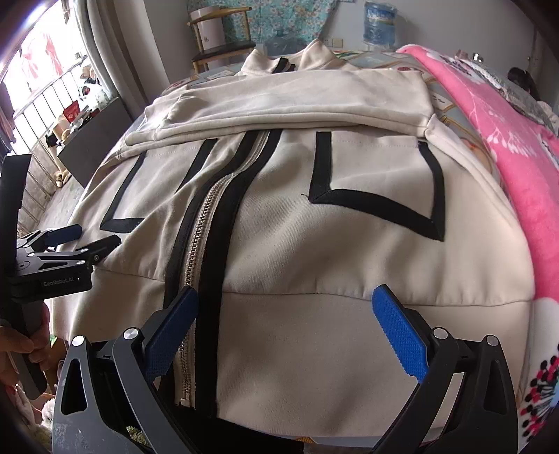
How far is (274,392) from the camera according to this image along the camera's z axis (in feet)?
0.296

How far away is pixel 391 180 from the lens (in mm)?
141

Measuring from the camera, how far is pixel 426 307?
0.103 m

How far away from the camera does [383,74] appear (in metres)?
0.250

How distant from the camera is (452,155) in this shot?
0.148m

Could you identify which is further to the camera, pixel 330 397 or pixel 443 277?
pixel 443 277

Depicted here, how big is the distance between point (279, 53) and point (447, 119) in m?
1.655

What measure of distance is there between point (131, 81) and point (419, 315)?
1.889 meters

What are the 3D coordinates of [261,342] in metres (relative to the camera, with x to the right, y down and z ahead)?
(-0.013, 0.062, 0.104)

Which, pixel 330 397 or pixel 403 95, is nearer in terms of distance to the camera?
pixel 330 397

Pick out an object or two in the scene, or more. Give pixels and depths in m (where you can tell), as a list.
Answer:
- pink blanket (507,147)
- zipper (201,225): 0.126 m

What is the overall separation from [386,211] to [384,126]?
11.5cm

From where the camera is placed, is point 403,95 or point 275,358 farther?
point 403,95

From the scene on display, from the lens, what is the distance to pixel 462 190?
141mm

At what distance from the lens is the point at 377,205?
130 mm

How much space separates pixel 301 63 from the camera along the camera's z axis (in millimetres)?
319

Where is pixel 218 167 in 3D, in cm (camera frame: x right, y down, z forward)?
(-5.9, -5.5, 17.8)
